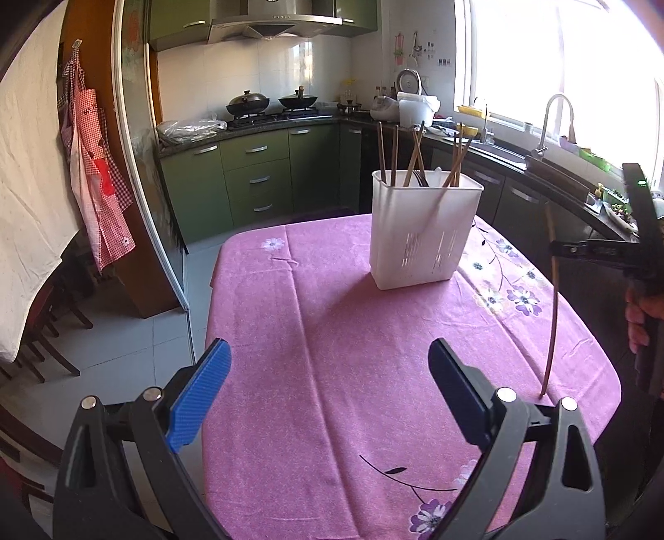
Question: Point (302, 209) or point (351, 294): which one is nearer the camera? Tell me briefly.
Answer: Point (351, 294) sits closer.

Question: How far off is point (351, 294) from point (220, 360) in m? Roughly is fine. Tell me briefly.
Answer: 0.27 m

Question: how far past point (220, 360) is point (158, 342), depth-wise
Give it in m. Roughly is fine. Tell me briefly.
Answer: Something like 1.02 m.

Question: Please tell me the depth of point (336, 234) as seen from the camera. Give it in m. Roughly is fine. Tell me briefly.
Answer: Close to 0.49 m.

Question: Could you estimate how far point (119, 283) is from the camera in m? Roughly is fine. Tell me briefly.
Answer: Close to 1.47 m.

